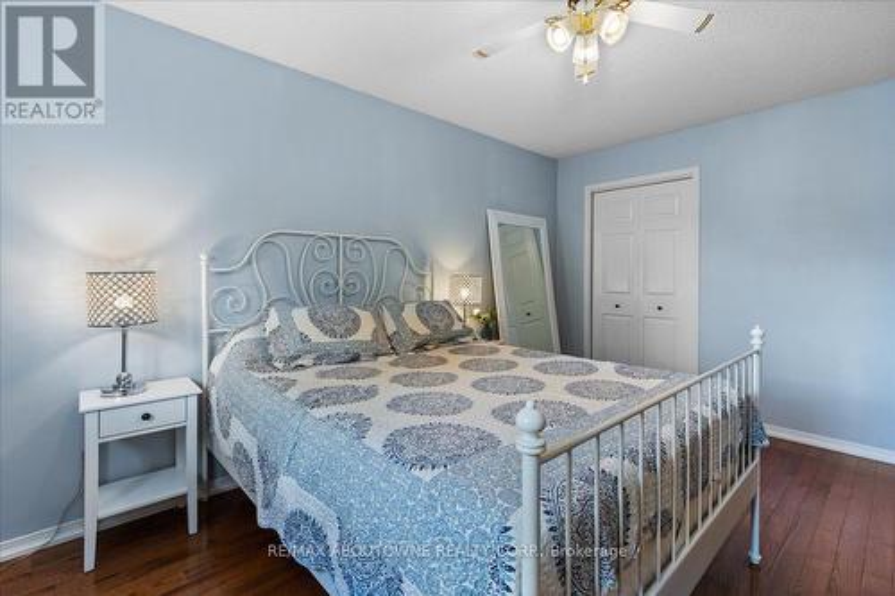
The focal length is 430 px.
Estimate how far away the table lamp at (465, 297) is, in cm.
344.5
